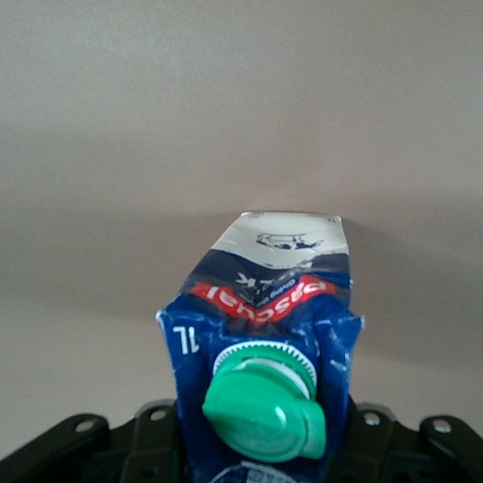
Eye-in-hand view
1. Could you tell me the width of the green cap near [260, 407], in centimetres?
Best guess: 3.4 cm.
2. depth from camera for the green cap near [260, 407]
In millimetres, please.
I'd say 111 mm.
